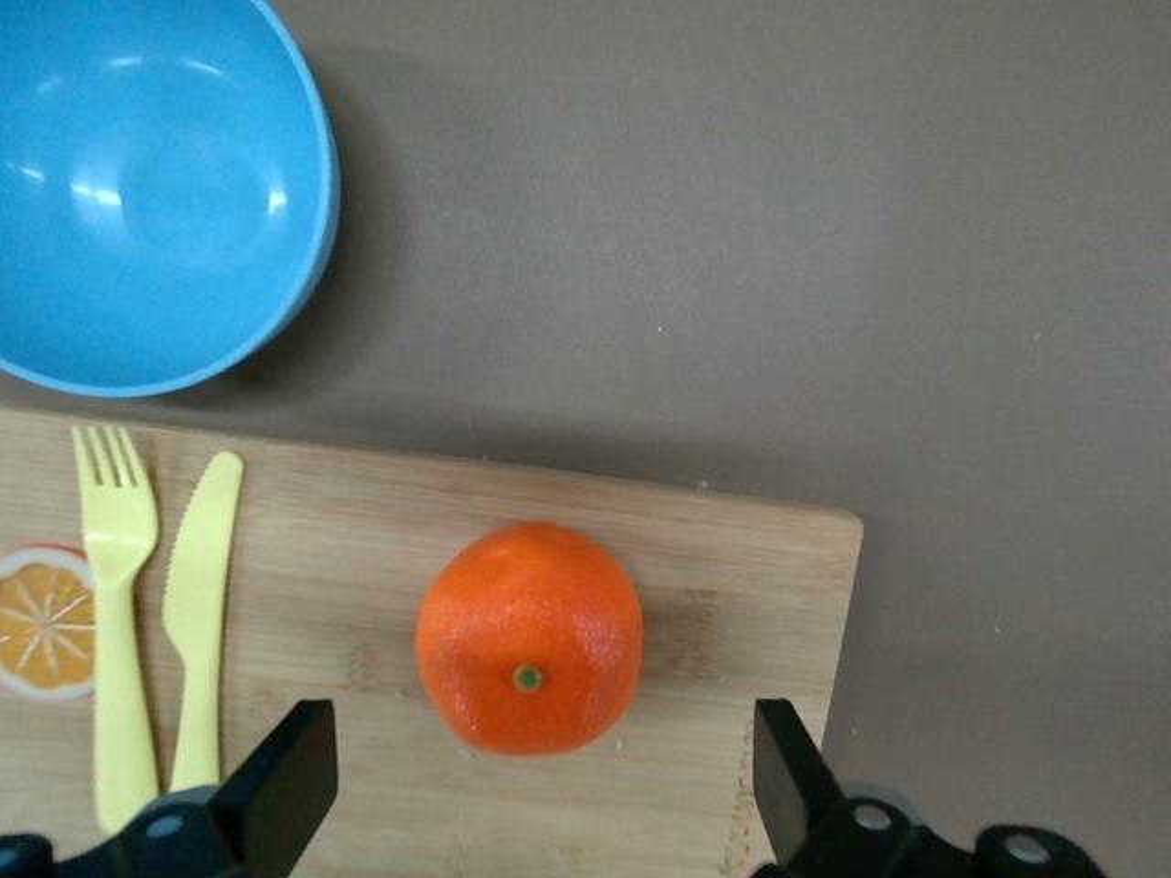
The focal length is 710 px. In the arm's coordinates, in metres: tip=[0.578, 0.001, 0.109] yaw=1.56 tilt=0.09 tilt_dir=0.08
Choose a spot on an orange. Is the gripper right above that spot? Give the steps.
Orange: pixel (531, 621)
Where the gripper would land: (555, 631)
Offset right in the image: about -0.007 m
Offset up in the image: about 0.003 m
Image right, in the arm's axes = (cos(yaw), sin(yaw)) = (cos(1.56), sin(1.56)) = (0.011, 1.000)
Image up, in the arm's axes = (-sin(yaw), cos(yaw)) = (-1.000, 0.011)
Move = offset right * image right + offset up * image up = -0.007 * (0.011, 1.000) + 0.003 * (-1.000, 0.011) = (-0.003, -0.007) m
Goal = tip + move = (0.578, 0.001) + (-0.003, -0.007) = (0.575, -0.006) m
Length of the move = sqrt((-0.003)^2 + (-0.007)^2) = 0.008 m
Lined up (within 0.02 m)? 0.008 < 0.02, so yes
